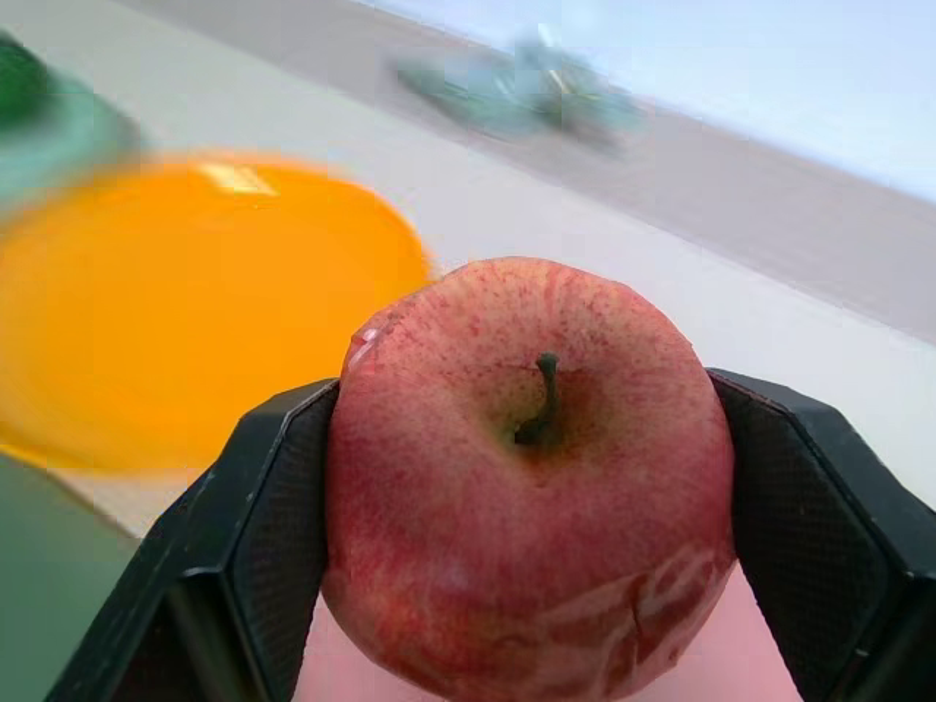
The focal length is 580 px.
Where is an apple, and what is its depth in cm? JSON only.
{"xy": [531, 464], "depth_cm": 8.0}
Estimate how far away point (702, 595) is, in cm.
7.4
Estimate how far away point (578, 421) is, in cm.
8.4
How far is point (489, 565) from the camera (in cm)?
6.8
